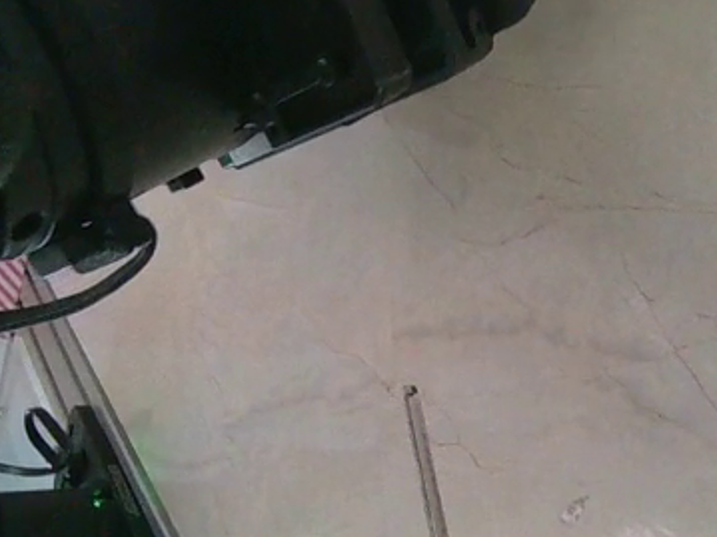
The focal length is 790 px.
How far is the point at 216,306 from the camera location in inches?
15.50

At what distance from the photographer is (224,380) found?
377mm

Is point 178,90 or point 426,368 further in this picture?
point 426,368

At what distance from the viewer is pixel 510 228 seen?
234mm

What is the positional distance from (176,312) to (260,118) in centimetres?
28.7

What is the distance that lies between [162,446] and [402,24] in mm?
329

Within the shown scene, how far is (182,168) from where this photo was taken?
15.5 cm

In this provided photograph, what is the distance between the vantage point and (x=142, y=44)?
138 mm

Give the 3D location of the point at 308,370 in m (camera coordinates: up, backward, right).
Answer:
(-0.041, -0.317, -0.019)

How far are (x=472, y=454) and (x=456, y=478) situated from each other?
0.01 m

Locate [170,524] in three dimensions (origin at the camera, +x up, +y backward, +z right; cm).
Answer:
(-13.4, -41.4, -9.7)

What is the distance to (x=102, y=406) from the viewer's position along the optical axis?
0.51m

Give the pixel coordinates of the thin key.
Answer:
(432, 498)

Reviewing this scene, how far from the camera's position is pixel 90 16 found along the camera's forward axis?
13.2cm

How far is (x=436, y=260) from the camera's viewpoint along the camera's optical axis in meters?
0.26

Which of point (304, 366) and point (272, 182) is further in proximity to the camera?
point (272, 182)

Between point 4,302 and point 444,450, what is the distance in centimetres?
56.7

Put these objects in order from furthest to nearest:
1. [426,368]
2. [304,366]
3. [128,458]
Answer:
[128,458] > [304,366] > [426,368]
